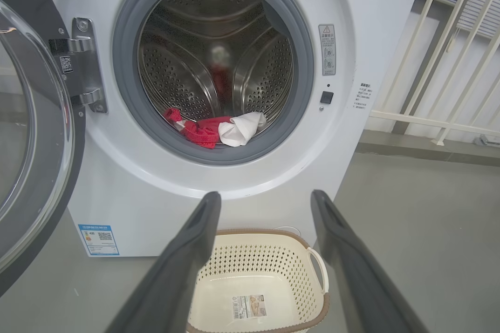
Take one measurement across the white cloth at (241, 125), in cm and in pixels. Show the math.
Actual size ≈ 6.4 cm
Edge pixels: (238, 116), (247, 142)
Apparent size = √((247 - 238)² + (142 - 116)²) = 28 px
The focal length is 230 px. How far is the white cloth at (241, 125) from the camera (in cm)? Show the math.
Depth = focal length · actual size / apparent size = 230 · 6.4 / 28 = 52.6 cm
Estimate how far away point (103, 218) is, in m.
0.51
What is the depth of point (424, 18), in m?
1.26
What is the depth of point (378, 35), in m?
0.38
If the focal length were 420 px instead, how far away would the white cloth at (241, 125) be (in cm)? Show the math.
Depth = focal length · actual size / apparent size = 420 · 6.4 / 28 = 96.0 cm
